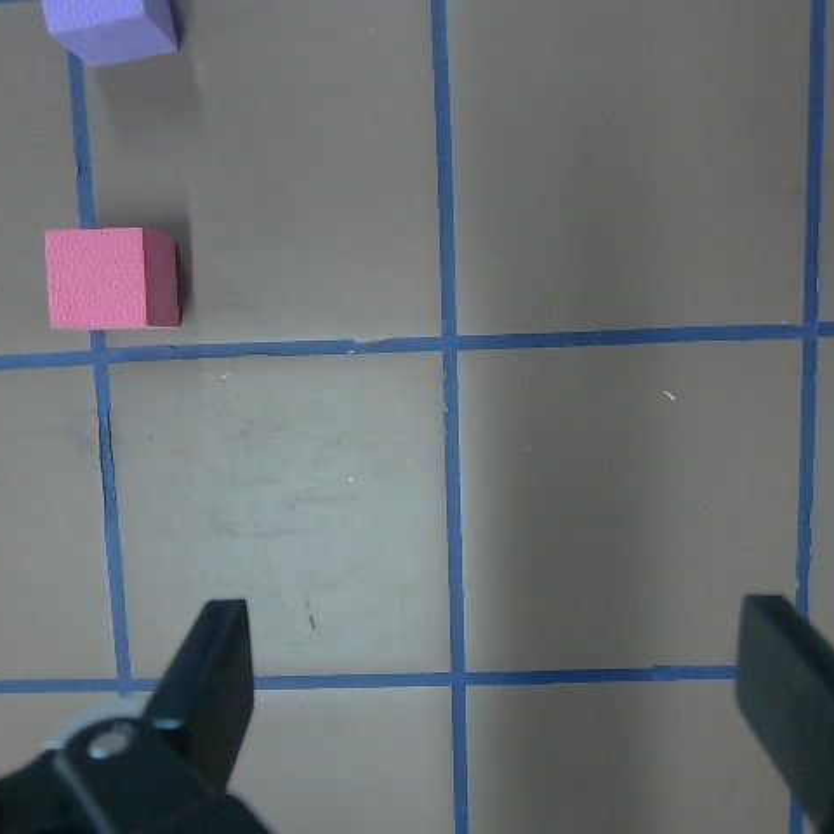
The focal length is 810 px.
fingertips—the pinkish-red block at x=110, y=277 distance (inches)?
16.0
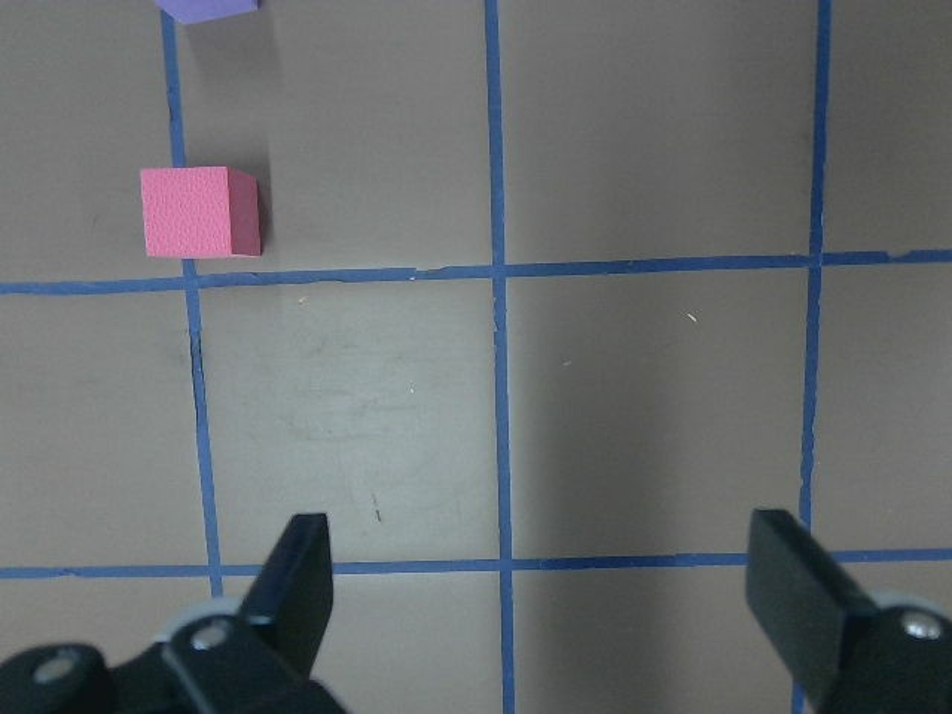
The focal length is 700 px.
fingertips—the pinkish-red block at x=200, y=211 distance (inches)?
15.6
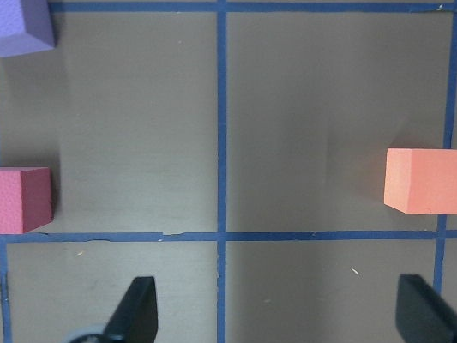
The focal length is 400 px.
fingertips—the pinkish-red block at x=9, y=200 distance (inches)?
12.3
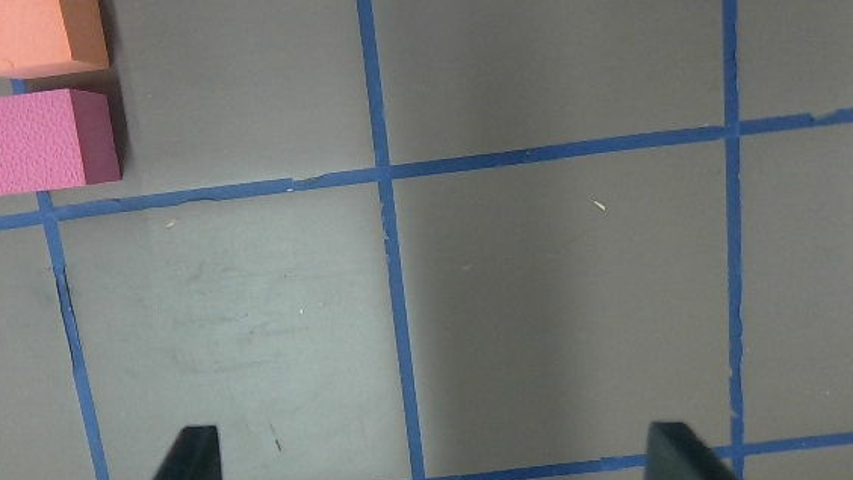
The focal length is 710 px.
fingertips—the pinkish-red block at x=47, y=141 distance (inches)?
14.4
